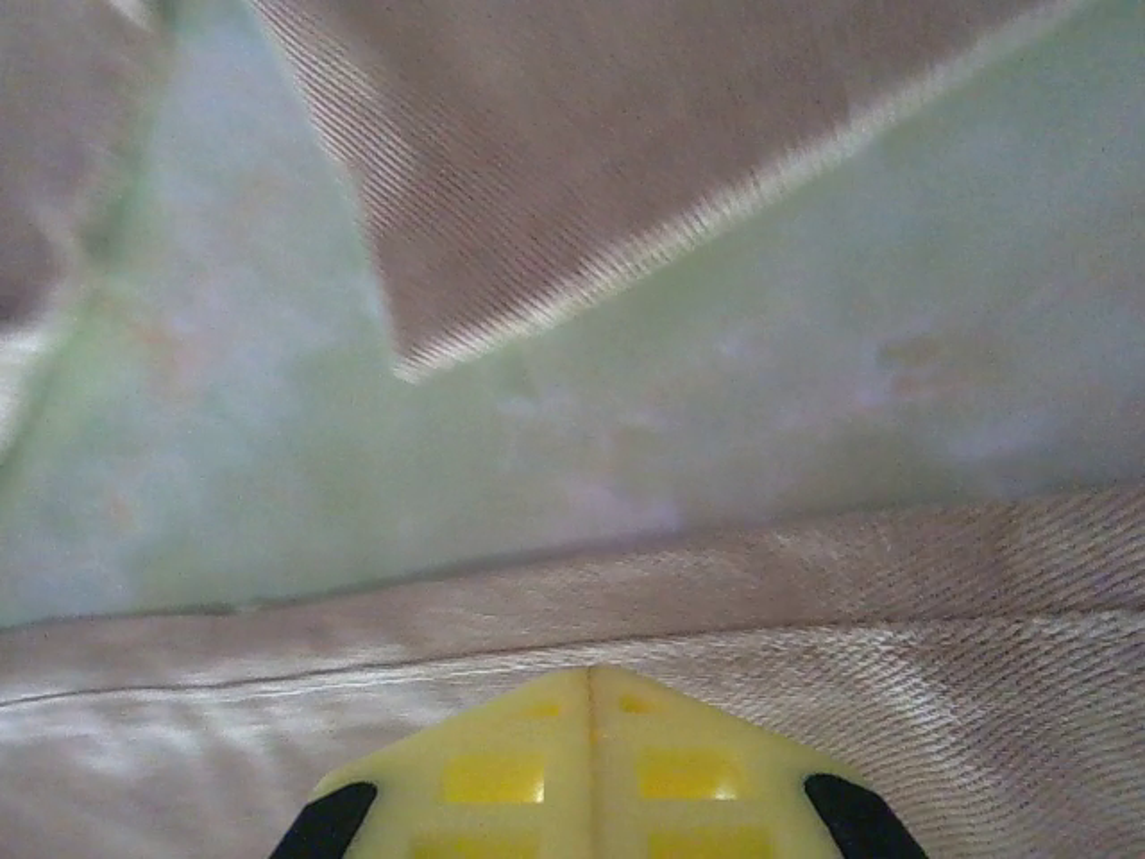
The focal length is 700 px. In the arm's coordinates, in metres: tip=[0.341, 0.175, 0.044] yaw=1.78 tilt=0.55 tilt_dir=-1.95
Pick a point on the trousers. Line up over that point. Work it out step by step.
Trousers: pixel (895, 591)
Spot straight below the gripper: (663, 627)
Error right in the image ≈ 0.035 m
Error up in the image ≈ 0.011 m
Image right, in the arm's axes = (cos(yaw), sin(yaw)) = (cos(1.78), sin(1.78)) = (-0.208, 0.978)
Image up, in the arm's axes = (-sin(yaw), cos(yaw)) = (-0.978, -0.208)
Move = error right * image right + error up * image up = 0.035 * (-0.208, 0.978) + 0.011 * (-0.978, -0.208) = (-0.018, 0.032) m
New position = tip + move = (0.341, 0.175) + (-0.018, 0.032) = (0.323, 0.207) m
Length of the move = sqrt((-0.018)^2 + 0.032^2) = 0.037 m
Lined up before the move (within 0.02 m)? 0.037 >= 0.02, so no
